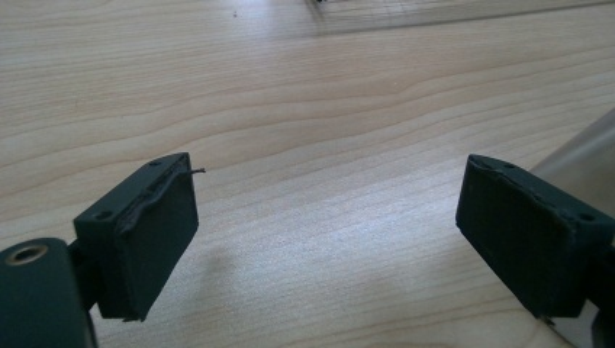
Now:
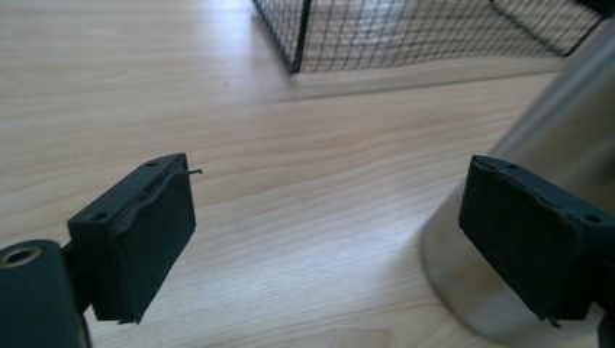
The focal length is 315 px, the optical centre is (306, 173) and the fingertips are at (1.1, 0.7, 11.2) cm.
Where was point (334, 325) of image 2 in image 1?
[381, 337]
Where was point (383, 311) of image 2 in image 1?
[448, 317]
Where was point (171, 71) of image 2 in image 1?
[167, 1]
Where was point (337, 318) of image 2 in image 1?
[385, 326]
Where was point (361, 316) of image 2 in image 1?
[418, 325]
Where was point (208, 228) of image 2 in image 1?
[211, 200]
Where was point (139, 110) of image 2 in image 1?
[125, 49]
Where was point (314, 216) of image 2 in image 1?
[350, 186]
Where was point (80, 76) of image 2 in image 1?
[52, 6]
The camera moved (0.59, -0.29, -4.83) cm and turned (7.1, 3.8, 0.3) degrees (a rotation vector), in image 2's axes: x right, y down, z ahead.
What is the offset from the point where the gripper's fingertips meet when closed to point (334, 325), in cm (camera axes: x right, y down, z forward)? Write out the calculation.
Match in image 1: (381, 337)
Lens distortion: small
With the camera's turn undone = (381, 337) rotated by (-7.1, -3.8, -0.3) degrees = (365, 387)
Shift in y = 387 − 325 = 62 px
Pixels from centre = 387 − 173 = 214 px
Depth = (focal length × move down − pixels from centre × move ahead) / shift = (315 × (-0.29) − 214 × (-4.83)) / 62 = (-91.35 − (-1033.62)) / 62 = 942.27 / 62 = 15.2 cm
Right of the camera = (x − centre x) × depth / focal length = (334 − 306) × 15.2 / 315 = 1.4 cm
Down from the camera = (y − centre y) × depth / focal length = (325 − 173) × 15.2 / 315 = 7.3 cm
From the fingertips = (right, down, depth) − fingertips = (1.4, 7.3, 15.2) − (1.1, 0.7, 11.2) = (0.3, 6.6, 4.0) cm
Between the fingers? no
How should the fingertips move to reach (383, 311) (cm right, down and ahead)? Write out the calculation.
Match in image 1: (448, 317)
Lens distortion: small
With the camera's turn undone = (448, 317) rotated by (-7.1, -3.8, -0.3) degrees = (433, 362)
Shift in y = 362 − 311 = 51 px
Pixels from centre = 362 − 173 = 189 px
Depth = (focal length × move down − pixels from centre × move ahead) / shift = (315 × (-0.29) − 189 × (-4.83)) / 51 = (-91.35 − (-912.87)) / 51 = 821.52 / 51 = 16.1 cm
Right of the camera = (x − centre x) × depth / focal length = (383 − 306) × 16.1 / 315 = 3.9 cm
Down from the camera = (y − centre y) × depth / focal length = (311 − 173) × 16.1 / 315 = 7.1 cm
From the fingertips = (right, down, depth) − fingertips = (3.9, 7.1, 16.1) − (1.1, 0.7, 11.2) = (2.8, 6.4, 4.9) cm
Between the fingers? no
